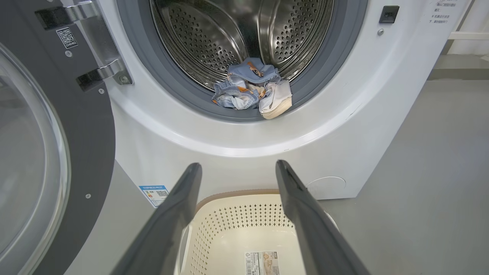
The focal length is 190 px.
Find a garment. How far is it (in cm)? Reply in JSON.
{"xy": [276, 102], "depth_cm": 29.3}
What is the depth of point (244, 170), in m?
0.40
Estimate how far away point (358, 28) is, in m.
0.24
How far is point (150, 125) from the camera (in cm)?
32.0
